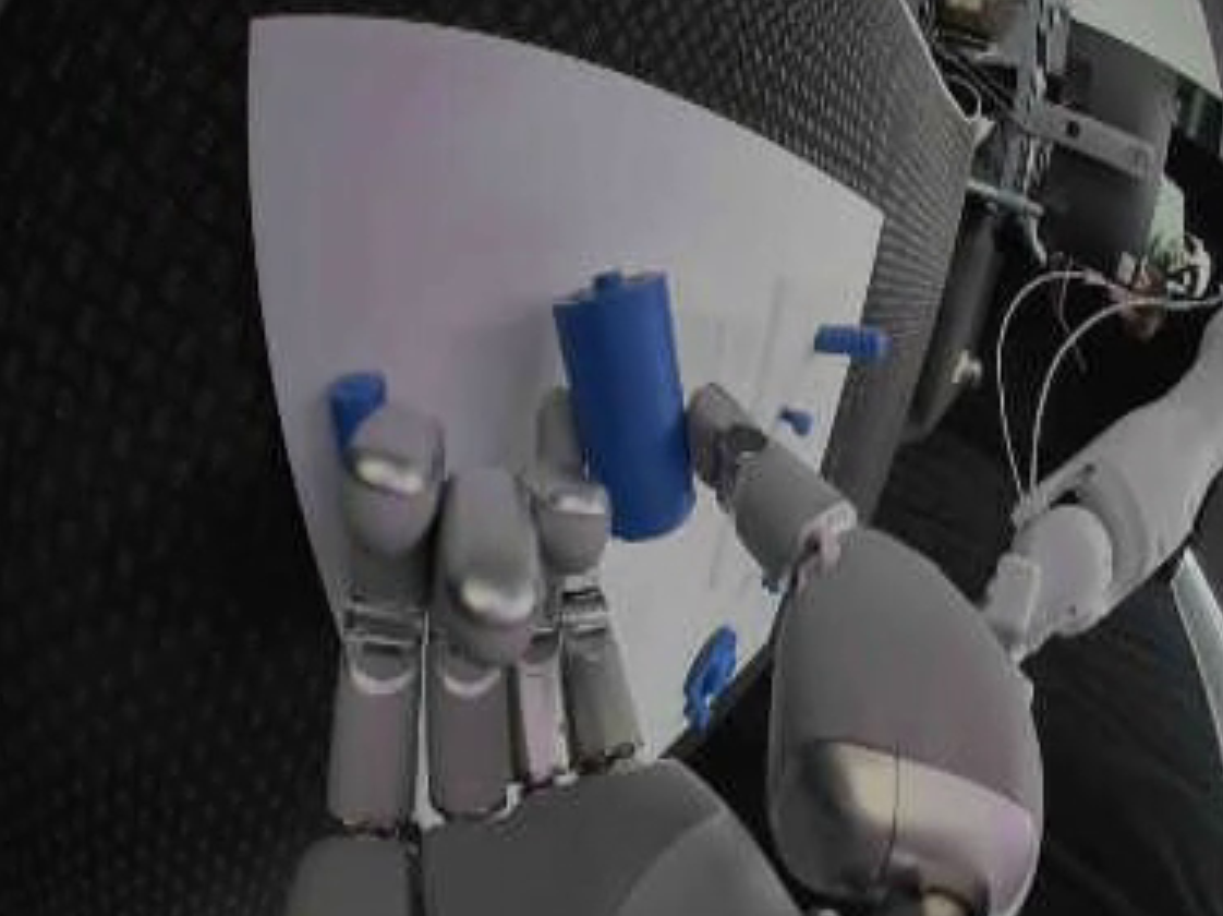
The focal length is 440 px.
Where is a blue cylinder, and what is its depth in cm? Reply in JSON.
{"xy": [616, 335], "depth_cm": 11.1}
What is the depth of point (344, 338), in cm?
9.4
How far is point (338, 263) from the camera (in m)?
0.085
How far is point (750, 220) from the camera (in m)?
0.187
